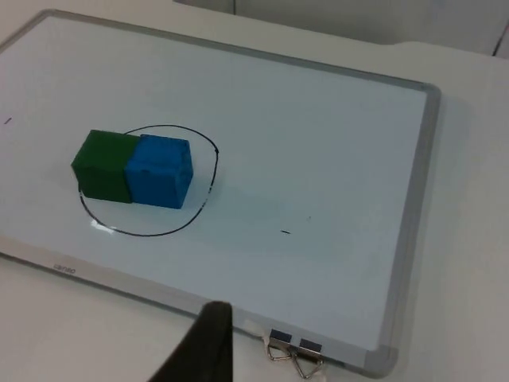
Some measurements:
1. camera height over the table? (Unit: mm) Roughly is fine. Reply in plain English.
It's 381 mm up.
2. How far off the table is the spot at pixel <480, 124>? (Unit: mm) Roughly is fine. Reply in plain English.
It's 0 mm up.
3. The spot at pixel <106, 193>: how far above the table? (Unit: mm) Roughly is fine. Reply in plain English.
It's 19 mm up.
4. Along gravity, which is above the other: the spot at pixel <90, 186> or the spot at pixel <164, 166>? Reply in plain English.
It's the spot at pixel <164, 166>.
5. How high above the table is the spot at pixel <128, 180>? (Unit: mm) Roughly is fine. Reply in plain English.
Its height is 43 mm.
